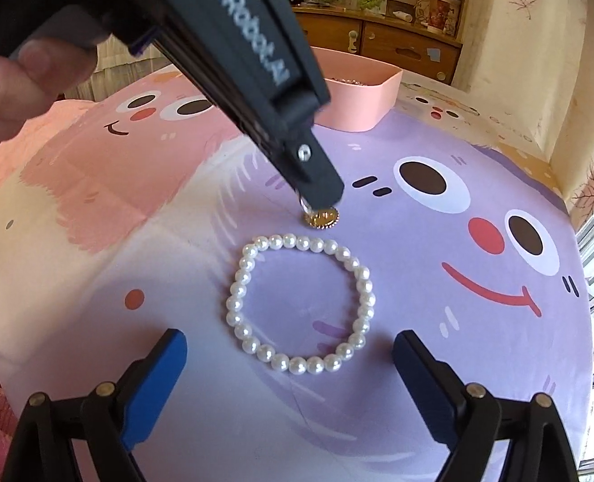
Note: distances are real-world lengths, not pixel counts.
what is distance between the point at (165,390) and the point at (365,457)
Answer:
85 millimeters.
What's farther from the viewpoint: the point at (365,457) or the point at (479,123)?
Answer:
The point at (479,123).
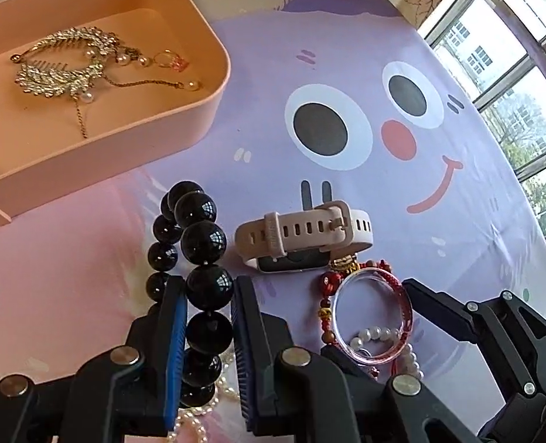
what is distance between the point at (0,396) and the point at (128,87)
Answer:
196 millimeters.
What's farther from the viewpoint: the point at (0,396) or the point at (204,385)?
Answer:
The point at (204,385).
